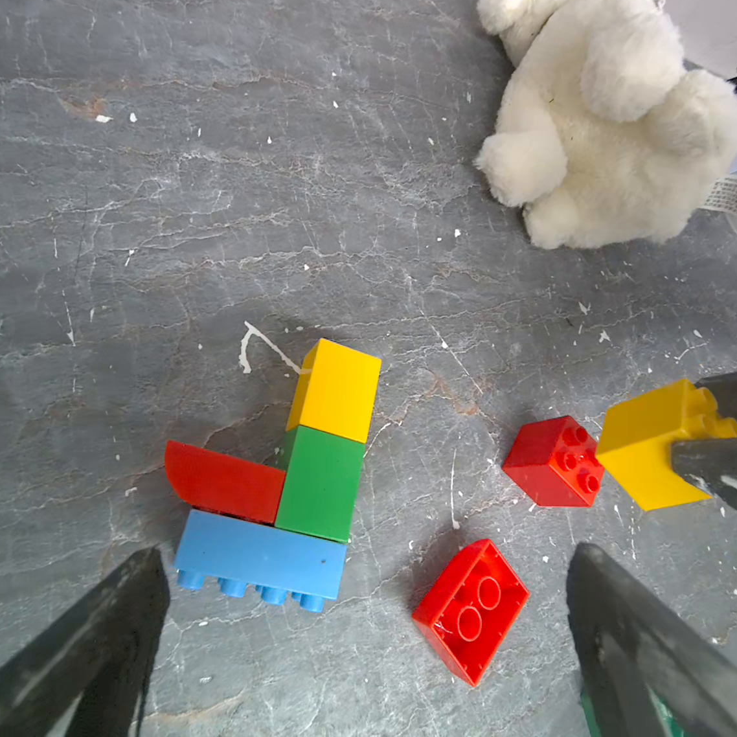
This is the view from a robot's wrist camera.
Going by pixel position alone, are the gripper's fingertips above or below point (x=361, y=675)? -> above
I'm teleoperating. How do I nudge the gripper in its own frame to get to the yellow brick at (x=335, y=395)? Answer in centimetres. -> 1.4 centimetres left, 2.4 centimetres down, 10.0 centimetres forward
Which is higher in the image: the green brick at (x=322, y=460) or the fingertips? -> the green brick at (x=322, y=460)
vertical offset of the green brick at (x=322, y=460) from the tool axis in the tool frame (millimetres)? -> 42 millimetres down
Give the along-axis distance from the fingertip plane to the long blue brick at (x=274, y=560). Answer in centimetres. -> 5.0 centimetres
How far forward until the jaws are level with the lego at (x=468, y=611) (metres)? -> 0.063 metres
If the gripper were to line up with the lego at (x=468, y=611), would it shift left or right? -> right
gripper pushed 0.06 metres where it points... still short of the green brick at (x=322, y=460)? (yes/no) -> yes
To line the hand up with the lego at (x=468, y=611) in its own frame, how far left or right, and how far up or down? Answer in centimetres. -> 4.8 centimetres right, 11.3 centimetres down
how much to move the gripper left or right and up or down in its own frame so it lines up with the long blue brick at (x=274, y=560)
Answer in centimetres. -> 3.5 centimetres left, 6.1 centimetres down
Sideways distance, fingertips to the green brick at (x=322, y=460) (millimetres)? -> 19 millimetres left
